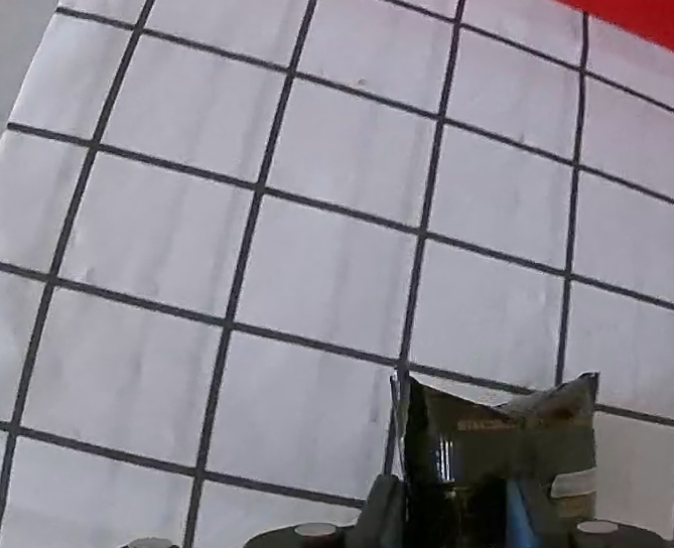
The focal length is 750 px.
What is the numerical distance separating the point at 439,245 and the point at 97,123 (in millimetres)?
102

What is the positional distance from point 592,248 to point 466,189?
0.04 m

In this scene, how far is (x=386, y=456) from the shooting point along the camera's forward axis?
0.19m

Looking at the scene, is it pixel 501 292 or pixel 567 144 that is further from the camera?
pixel 567 144

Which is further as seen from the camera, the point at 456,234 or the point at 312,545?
the point at 456,234

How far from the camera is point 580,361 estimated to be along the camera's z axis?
212 millimetres

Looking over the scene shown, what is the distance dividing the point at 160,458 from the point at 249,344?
0.04 metres

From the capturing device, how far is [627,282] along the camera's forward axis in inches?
8.82

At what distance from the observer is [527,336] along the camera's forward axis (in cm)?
21.0

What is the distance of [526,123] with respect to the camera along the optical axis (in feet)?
0.76

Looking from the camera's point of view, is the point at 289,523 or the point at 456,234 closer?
the point at 289,523

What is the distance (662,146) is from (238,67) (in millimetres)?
146

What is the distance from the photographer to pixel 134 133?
19.8cm

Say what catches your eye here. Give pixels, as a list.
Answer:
- dark snack packet (503, 437)

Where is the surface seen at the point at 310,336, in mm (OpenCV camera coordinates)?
(-7, 16, 195)

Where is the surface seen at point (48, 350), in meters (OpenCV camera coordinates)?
(-0.072, 0.018, 0.177)

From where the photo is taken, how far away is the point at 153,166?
19.7 cm

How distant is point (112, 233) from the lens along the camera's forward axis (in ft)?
0.62
